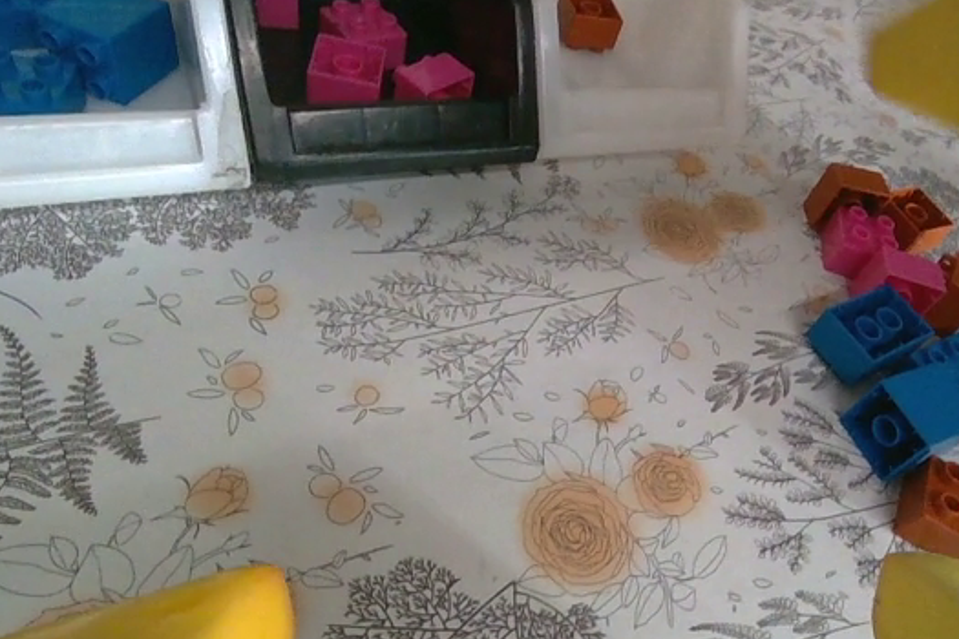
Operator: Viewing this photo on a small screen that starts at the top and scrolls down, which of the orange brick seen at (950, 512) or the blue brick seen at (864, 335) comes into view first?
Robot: the blue brick
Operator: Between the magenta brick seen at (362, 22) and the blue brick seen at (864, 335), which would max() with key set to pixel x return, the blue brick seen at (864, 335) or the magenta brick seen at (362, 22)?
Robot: the blue brick
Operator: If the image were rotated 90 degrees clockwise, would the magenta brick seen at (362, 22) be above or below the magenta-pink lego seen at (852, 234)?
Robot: above
